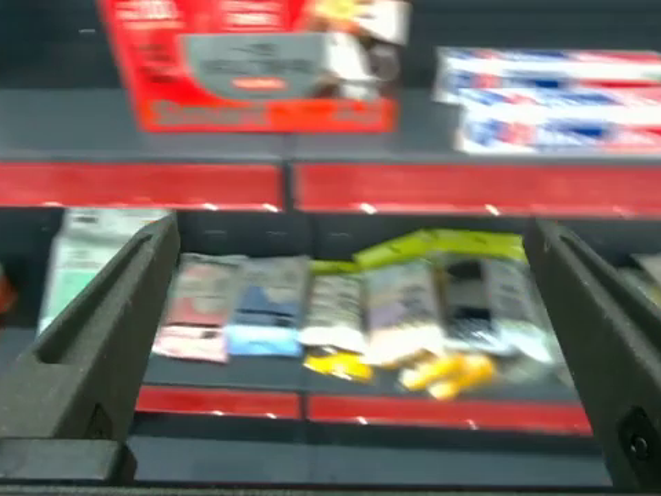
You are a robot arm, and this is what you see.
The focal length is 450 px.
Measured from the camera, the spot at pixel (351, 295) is 79cm away.
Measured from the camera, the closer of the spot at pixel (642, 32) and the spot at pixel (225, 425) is the spot at pixel (642, 32).
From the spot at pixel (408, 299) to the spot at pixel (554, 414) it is 27cm.
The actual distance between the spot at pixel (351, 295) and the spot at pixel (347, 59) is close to 47cm.
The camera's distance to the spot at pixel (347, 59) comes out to 38cm.
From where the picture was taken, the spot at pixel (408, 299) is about 73cm away.
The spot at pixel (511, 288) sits 72cm from the camera.
